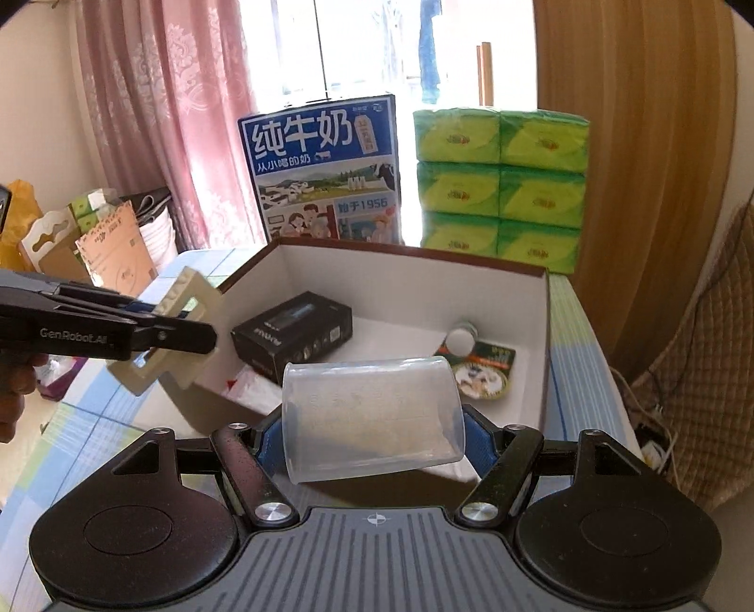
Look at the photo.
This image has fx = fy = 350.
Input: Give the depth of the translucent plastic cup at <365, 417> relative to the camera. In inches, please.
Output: The translucent plastic cup at <365, 417> sits about 4.8in away.
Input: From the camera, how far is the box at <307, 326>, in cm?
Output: Roughly 40.3cm.
